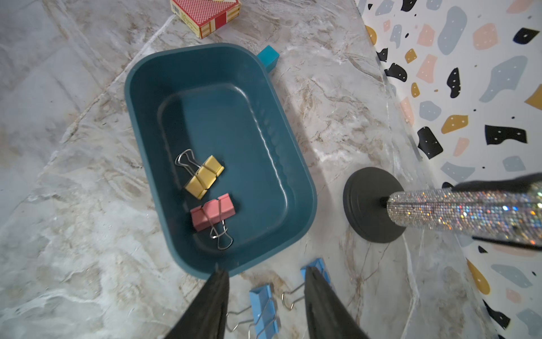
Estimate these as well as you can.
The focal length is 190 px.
Operator question: how far should I jog the arm left/right and up/down to center on the box seen at x=206, y=14? (in cm) Just the number. Count right and up as positive. [-10.1, 15.7]
How far do I need to slide sideways to line up with the pink clip? (in cm) Just the number. Use signs: + is right. -6.1
